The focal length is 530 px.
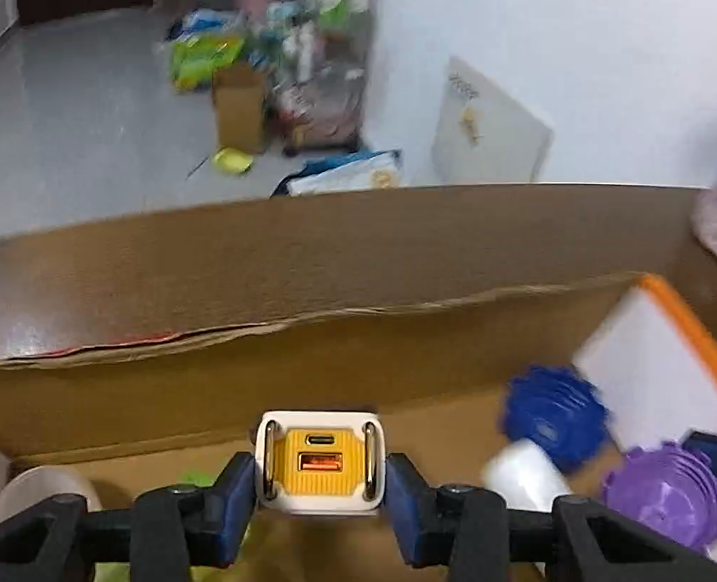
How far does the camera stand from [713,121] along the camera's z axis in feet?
1.923

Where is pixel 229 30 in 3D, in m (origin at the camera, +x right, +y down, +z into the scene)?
(-0.556, -1.187, 2.146)

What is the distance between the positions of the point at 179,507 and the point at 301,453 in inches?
2.13

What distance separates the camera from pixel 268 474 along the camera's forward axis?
13.6 centimetres

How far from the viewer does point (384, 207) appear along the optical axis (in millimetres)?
357

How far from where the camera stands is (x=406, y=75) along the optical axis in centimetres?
145.2

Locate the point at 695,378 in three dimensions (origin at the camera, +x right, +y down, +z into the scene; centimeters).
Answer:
(14.8, 3.4, 19.7)

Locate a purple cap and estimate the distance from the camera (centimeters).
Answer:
(663, 497), 16.1 centimeters

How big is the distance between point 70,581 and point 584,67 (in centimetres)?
97.1

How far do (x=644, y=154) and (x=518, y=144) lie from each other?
0.318 meters

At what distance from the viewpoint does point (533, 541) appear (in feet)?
0.297

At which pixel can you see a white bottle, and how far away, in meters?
[528,472], 0.187 meters

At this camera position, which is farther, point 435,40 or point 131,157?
point 131,157

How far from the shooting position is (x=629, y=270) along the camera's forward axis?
1.147ft

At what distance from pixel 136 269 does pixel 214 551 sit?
0.749 ft

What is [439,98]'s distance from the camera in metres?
1.300

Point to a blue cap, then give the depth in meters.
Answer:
[557,415], 0.218 meters

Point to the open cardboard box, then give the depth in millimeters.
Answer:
(254, 373), 187 millimeters

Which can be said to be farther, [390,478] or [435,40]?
[435,40]

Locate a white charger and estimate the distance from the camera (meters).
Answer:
(320, 463), 0.142 meters

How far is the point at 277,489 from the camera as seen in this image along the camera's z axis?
0.136 m

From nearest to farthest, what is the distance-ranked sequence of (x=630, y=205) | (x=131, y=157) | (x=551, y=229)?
(x=551, y=229)
(x=630, y=205)
(x=131, y=157)
